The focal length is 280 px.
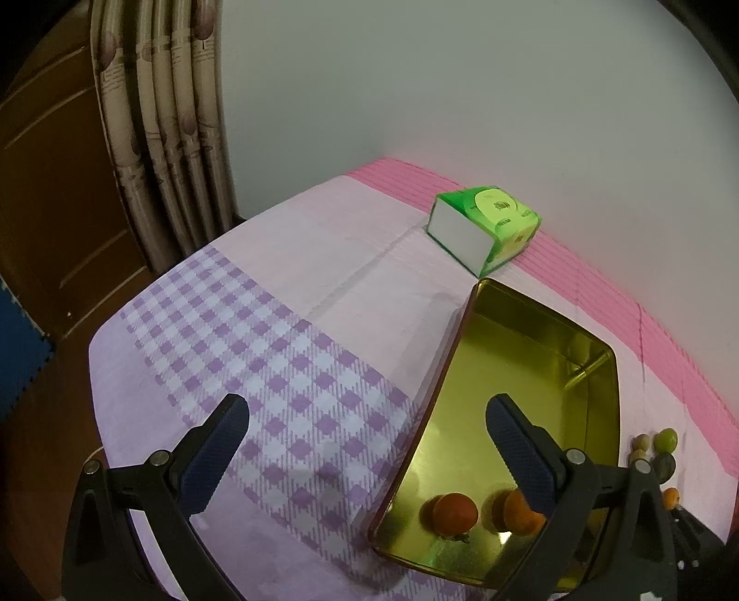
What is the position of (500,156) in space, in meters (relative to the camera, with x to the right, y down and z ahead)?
(0.220, -0.260, 0.382)

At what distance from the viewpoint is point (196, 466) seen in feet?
0.21

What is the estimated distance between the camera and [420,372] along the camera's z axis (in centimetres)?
22.8

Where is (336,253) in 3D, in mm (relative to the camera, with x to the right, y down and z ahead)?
(-35, -66, 307)

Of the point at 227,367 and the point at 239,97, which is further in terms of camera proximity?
the point at 239,97

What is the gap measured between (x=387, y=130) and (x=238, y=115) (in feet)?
1.84

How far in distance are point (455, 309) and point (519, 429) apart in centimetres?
20.5

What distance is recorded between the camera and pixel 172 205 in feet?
2.45

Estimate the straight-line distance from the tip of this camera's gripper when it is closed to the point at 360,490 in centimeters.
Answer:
9.3

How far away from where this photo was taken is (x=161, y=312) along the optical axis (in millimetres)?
231

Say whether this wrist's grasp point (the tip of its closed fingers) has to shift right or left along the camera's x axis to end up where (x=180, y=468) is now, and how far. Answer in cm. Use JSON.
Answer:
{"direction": "left", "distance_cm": 5.2}

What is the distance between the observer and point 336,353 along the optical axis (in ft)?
0.75

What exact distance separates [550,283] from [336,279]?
11.26 inches

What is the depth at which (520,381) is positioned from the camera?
0.760ft

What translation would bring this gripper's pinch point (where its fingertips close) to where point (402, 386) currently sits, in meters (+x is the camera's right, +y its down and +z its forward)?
(0.027, 0.023, 0.088)

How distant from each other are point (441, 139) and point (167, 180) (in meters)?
0.82

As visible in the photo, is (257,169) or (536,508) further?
(257,169)

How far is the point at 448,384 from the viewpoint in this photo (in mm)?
224

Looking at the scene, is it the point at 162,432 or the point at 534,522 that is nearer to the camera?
the point at 534,522

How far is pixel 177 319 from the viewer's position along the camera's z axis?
229 mm

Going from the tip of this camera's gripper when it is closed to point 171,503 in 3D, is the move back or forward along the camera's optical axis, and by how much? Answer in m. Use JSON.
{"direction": "back", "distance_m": 0.086}

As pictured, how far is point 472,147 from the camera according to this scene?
15.88 inches

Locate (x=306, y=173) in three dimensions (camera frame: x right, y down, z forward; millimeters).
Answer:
(-160, -366, 674)

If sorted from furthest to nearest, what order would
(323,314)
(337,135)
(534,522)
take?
(337,135) > (323,314) > (534,522)

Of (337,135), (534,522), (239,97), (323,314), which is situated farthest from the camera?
(239,97)

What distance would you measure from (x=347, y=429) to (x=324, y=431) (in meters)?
0.02

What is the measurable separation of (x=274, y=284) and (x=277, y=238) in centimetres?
7.5
